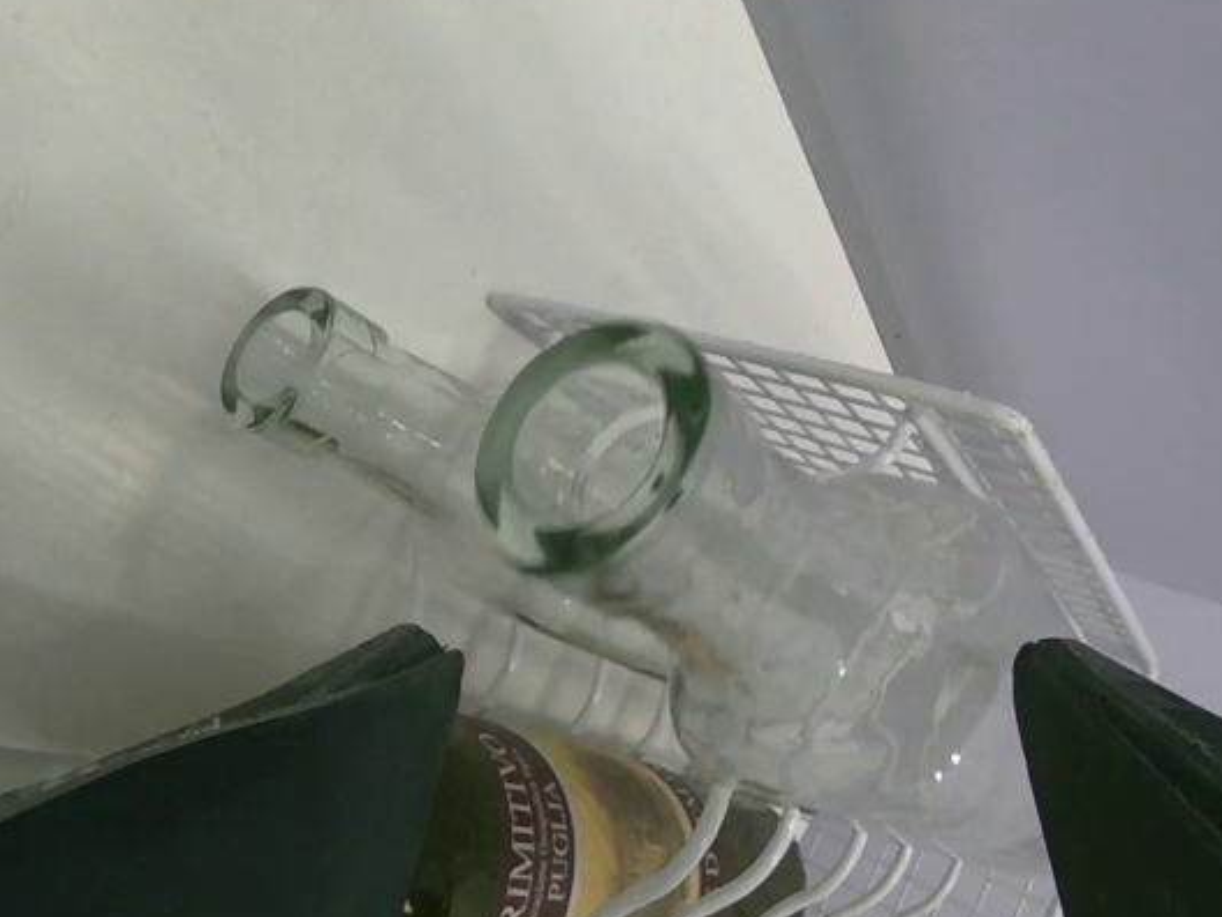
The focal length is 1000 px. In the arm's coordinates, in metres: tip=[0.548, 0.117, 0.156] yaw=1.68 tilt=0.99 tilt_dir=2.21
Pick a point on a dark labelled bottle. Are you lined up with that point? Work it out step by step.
Dark labelled bottle: pixel (551, 860)
Going straight down, the gripper lands at: (260, 440)
Offset right in the image ≈ 0.009 m
Offset up in the image ≈ -0.085 m
Image right, in the arm's axes = (cos(yaw), sin(yaw)) = (cos(1.68), sin(1.68)) = (-0.109, 0.994)
Image up, in the arm's axes = (-sin(yaw), cos(yaw)) = (-0.994, -0.109)
Move = offset right · image right + offset up · image up = 0.009 · (-0.109, 0.994) + (-0.085) · (-0.994, -0.109) = (0.084, 0.018) m
Goal = tip + move = (0.548, 0.117) + (0.084, 0.018) = (0.632, 0.135) m
Length of the move = √(0.084² + 0.018²) = 0.086 m
Lined up (within 0.02 m)? 0.086 ≥ 0.02, so no
